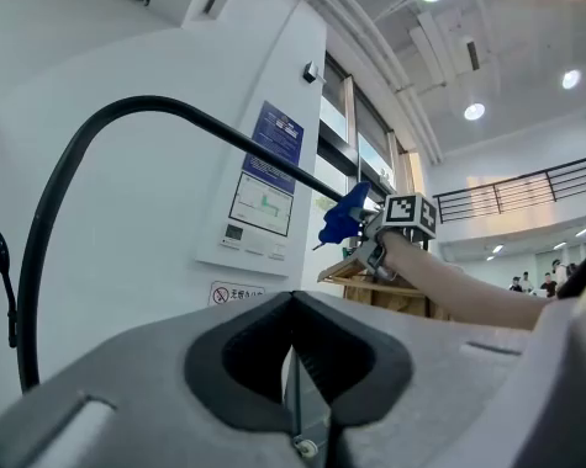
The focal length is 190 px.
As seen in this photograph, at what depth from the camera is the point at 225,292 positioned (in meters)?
0.710

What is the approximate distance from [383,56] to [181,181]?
3780mm

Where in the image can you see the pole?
[83, 144]

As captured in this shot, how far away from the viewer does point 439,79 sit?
2.526m

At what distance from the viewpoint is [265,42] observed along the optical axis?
870 millimetres

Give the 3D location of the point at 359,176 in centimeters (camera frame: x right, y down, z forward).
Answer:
(74.3, -62.4, 192.6)

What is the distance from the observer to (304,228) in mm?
961

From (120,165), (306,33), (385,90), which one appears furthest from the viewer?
(385,90)

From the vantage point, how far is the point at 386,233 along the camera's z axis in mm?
320

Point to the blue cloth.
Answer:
(342, 214)

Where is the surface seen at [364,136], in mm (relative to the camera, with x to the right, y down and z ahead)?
(1203, -1601, 2697)

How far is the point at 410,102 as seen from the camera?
2.883 meters

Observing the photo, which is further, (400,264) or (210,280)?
(210,280)

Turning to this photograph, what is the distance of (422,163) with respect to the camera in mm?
4233

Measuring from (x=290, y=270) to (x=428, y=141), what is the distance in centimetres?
521.4

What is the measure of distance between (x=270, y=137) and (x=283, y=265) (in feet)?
2.072

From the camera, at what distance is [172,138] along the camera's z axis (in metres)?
0.570

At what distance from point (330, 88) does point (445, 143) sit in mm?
4256

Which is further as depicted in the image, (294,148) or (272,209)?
(294,148)
